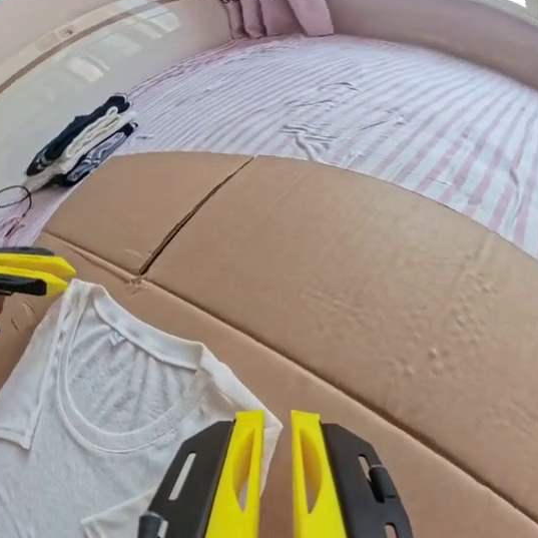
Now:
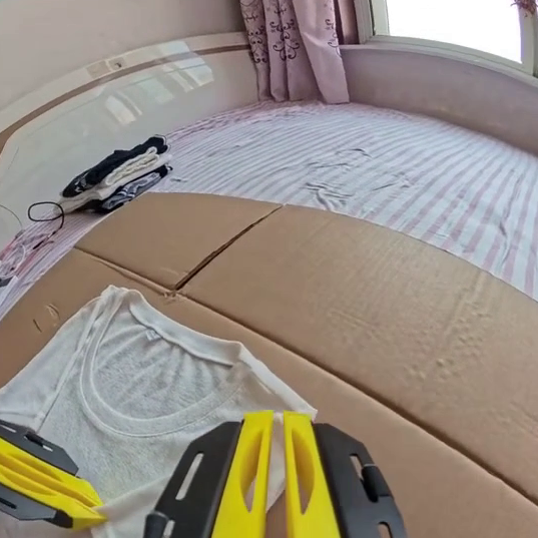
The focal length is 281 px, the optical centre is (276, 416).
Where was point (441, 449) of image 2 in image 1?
[426, 458]
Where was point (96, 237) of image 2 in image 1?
[62, 218]
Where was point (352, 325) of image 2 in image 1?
[331, 308]
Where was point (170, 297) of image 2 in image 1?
[135, 284]
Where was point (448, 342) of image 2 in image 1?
[444, 326]
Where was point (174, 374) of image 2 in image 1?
[141, 382]
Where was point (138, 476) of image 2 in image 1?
[122, 491]
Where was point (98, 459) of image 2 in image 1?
[86, 475]
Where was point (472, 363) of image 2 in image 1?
[471, 352]
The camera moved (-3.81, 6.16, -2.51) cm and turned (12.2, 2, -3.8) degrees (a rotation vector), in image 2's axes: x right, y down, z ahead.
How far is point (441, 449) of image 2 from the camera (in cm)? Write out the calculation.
Same point in image 1: (426, 458)
Lens distortion: too large to triangulate
Depth ≈ 24.3 cm
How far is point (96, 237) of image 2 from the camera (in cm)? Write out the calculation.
Same point in image 1: (62, 218)
Lens distortion: too large to triangulate
Depth ≈ 57.9 cm
